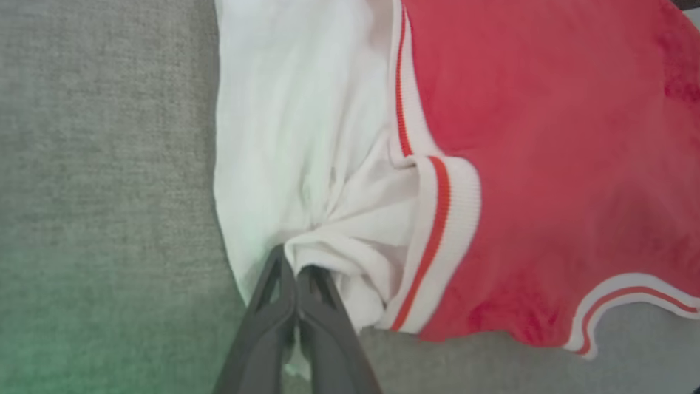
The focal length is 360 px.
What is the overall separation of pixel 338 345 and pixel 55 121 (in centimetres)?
8.5

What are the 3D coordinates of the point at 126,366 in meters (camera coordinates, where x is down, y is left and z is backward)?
(0.039, 0.052, -0.075)

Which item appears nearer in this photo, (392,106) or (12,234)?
(12,234)

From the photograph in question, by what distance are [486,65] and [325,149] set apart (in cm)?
10.3

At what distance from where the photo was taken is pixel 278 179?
0.105 metres

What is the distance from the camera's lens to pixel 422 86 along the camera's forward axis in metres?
0.150

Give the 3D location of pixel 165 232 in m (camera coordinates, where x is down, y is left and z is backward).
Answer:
(0.009, 0.047, -0.087)

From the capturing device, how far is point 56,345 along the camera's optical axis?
0.227 ft

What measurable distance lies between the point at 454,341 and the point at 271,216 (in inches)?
3.15

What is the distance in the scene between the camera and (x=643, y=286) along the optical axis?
0.210m

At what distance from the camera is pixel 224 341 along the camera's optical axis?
8.8 cm

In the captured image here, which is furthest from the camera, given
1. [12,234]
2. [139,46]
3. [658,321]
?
[658,321]

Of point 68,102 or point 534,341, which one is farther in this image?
point 534,341

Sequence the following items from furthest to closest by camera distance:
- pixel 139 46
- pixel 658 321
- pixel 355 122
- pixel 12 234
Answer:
pixel 658 321 > pixel 355 122 > pixel 139 46 > pixel 12 234

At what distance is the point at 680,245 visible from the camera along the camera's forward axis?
23.4cm

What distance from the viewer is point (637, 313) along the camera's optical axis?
203 mm

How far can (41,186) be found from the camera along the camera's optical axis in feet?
0.247

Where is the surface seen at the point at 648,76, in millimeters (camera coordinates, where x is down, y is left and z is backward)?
(-83, -204, -273)

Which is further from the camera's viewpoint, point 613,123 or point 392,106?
point 613,123

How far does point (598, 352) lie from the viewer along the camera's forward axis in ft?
0.584

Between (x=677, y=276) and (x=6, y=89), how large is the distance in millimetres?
326

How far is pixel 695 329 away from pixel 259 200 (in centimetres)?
28.1

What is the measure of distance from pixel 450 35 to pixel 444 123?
44 millimetres
